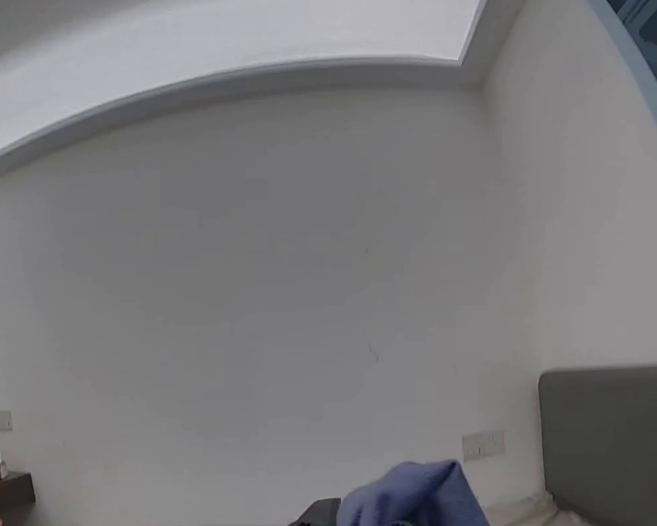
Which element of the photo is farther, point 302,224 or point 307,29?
point 307,29

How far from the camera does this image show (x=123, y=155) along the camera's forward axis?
167.9cm

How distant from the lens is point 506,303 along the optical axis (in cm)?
139.6

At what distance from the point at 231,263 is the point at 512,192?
48.14 inches

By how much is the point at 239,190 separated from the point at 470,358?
115.8cm

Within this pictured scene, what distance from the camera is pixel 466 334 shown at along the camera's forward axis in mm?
1360

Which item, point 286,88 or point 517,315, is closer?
point 517,315

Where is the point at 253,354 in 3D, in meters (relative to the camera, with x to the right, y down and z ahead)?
(-0.284, 0.331, 1.354)

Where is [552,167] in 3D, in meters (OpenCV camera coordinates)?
(0.800, -0.391, 1.216)

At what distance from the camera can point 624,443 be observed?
28.68 inches

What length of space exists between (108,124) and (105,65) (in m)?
0.351

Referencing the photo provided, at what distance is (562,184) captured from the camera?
1164mm

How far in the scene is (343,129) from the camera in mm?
1667

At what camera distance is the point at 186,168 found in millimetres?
1627

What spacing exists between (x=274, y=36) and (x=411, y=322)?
1520mm

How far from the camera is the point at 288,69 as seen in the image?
1585 mm

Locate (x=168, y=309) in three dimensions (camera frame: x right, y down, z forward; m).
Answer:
(-0.640, 0.165, 1.419)

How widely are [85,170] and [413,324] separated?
1.742 meters

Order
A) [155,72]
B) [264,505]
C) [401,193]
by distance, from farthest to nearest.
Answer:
[155,72] > [401,193] > [264,505]

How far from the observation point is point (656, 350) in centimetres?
72.8

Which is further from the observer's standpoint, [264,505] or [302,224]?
[302,224]

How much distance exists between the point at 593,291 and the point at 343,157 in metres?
1.115

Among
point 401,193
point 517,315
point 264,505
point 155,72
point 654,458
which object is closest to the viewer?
point 654,458
